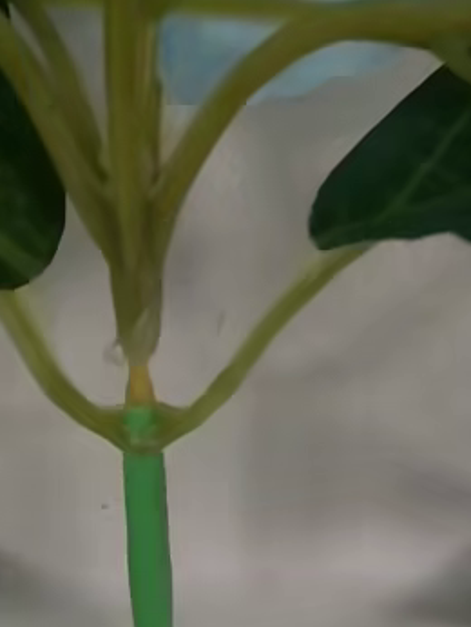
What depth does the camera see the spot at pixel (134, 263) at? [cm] Looks like 8.7cm.
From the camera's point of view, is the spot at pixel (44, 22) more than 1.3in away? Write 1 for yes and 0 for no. 1
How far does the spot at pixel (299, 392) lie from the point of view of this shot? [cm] I'd say 9.6cm.
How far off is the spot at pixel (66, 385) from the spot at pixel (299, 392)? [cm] My estimate is 3.1cm.
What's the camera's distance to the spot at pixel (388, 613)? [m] I'd estimate 0.109m.
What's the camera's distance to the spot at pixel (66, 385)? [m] 0.096m, roughly.
